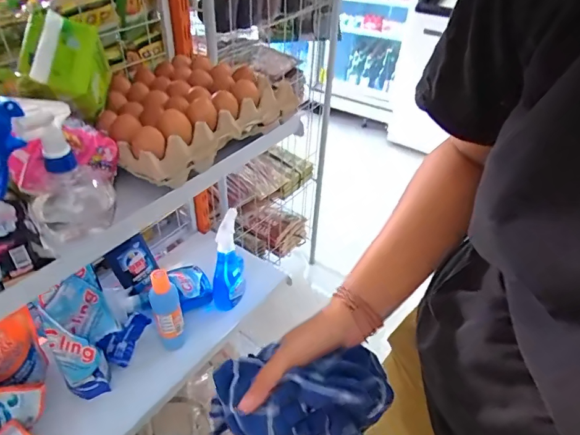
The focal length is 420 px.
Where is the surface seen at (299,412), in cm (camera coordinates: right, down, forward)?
(0.7, 16.4, 35.5)

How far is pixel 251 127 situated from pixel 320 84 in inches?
26.70

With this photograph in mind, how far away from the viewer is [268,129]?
64.5 centimetres

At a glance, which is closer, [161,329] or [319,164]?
[161,329]

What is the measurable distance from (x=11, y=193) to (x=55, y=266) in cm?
9.2

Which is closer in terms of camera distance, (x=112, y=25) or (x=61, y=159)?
(x=61, y=159)

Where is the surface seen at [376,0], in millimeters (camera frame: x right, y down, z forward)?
(436, -1103, 2183)

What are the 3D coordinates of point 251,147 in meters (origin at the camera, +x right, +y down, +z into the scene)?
(-0.058, -0.105, 0.632)

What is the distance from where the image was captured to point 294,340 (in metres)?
0.380

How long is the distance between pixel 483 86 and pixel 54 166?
15.58 inches

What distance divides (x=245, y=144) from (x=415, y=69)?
177.1cm

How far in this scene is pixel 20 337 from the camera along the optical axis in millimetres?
684

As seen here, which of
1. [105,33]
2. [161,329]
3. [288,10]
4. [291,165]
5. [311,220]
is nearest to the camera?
[105,33]

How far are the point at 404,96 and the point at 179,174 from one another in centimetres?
189.4

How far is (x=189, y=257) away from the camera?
113.1cm

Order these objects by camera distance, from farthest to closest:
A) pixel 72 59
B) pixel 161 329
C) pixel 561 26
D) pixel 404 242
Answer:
pixel 161 329
pixel 72 59
pixel 404 242
pixel 561 26

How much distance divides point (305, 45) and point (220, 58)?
1.284ft

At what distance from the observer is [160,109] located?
0.575 m

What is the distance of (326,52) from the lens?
117.7 cm

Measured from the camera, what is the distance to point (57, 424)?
69.0 cm

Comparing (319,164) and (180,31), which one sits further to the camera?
(319,164)

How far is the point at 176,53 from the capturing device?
0.770 meters

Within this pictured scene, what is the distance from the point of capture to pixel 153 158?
20.08 inches
